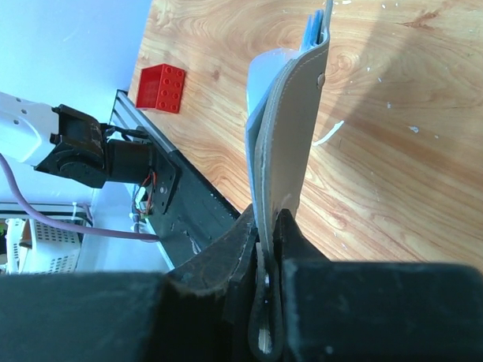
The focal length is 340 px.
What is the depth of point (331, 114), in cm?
26.6
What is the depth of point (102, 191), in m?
0.740
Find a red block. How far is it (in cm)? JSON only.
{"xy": [162, 77], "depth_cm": 46.3}
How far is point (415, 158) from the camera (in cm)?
21.0
